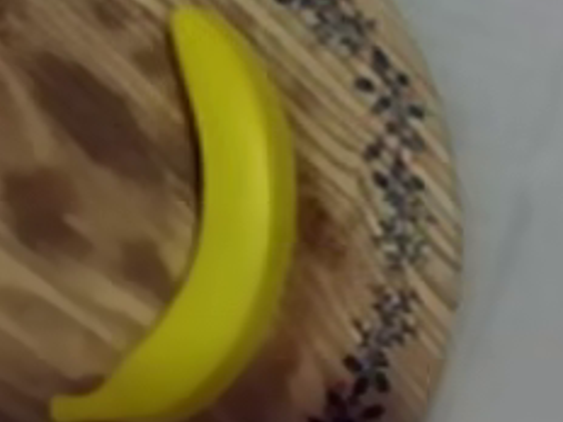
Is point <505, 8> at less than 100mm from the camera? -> No.
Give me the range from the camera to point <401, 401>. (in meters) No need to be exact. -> Maybe 0.35m.
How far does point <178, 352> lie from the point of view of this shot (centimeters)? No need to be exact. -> Roughly 33cm from the viewpoint.
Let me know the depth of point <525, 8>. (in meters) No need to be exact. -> It's 0.36m away.
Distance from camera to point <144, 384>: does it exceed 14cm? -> Yes.
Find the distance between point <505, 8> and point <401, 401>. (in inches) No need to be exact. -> It comes to 6in.
